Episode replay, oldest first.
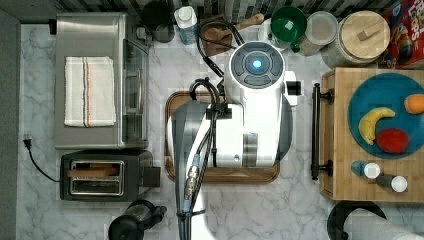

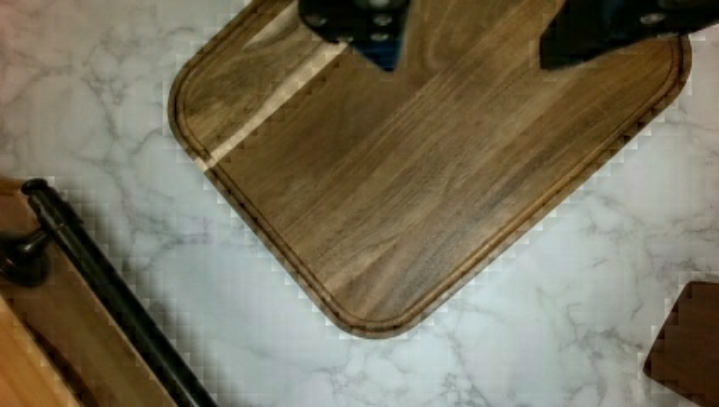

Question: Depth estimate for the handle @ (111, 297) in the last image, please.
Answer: 38.7 cm

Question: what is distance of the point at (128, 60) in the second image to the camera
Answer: 49.7 cm

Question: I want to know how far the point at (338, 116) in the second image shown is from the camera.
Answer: 46.0 cm

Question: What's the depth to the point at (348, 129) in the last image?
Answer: 45.9 cm

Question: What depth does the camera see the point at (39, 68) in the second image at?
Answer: 50.6 cm

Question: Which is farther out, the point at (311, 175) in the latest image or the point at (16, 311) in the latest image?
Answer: the point at (311, 175) in the latest image

